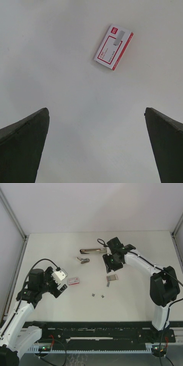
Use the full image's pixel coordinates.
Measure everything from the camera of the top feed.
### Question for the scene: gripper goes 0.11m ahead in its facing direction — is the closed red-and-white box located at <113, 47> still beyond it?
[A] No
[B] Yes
[B] Yes

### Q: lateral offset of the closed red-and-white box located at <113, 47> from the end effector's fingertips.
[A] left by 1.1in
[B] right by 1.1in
[B] right by 1.1in

